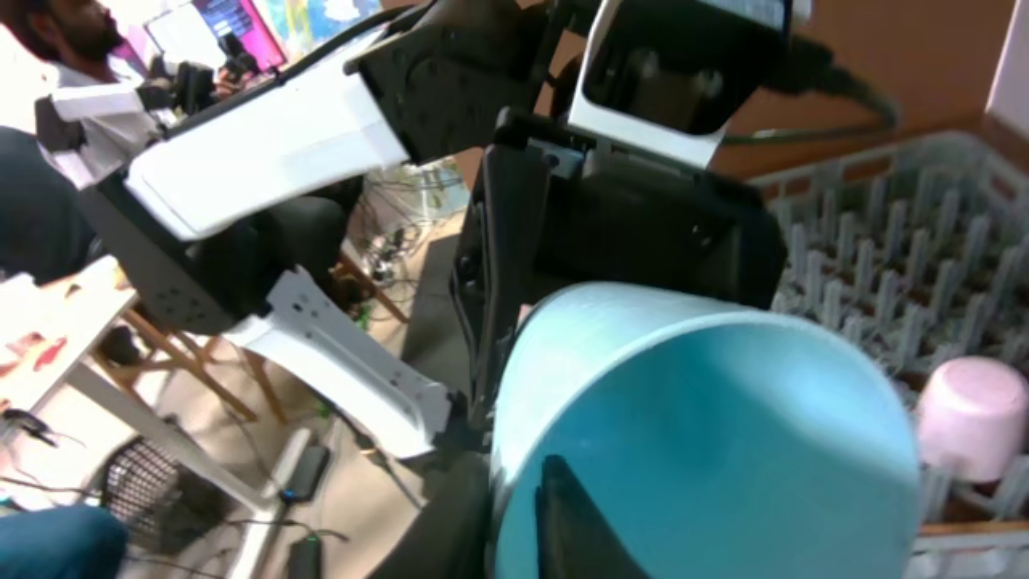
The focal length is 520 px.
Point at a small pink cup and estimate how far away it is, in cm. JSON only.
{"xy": [973, 422], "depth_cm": 40.1}
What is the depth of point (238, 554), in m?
1.661
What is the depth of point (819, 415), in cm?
10.5
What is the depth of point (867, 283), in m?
0.611
